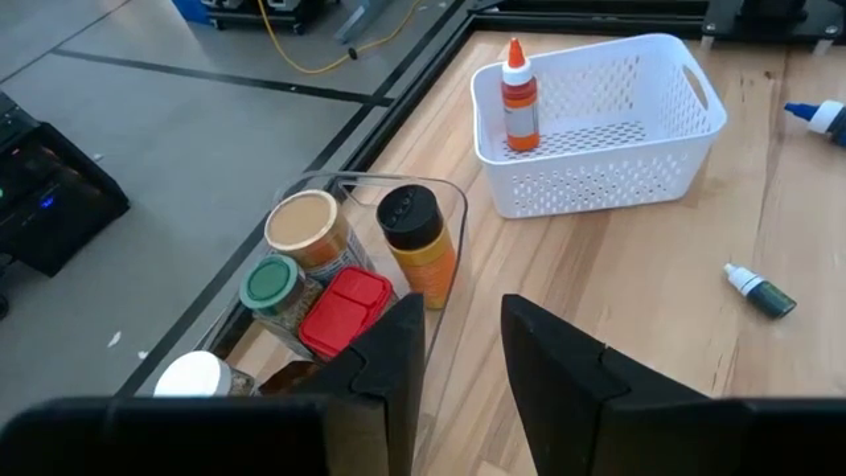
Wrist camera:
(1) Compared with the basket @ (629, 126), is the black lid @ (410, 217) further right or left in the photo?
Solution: left
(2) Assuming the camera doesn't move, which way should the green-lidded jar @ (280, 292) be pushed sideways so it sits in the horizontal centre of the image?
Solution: right
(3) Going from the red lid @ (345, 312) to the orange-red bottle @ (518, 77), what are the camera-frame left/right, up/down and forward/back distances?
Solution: 5.6 in to the right, then 8.0 in up, then 4.0 in forward
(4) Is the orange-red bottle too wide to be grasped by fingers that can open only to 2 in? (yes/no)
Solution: no
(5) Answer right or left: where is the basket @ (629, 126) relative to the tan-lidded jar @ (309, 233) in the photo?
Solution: right
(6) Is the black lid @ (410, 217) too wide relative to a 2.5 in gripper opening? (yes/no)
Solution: no
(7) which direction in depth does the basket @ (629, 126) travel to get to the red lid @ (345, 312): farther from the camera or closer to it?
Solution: closer
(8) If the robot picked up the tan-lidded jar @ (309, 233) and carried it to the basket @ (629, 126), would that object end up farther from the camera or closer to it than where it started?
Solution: farther
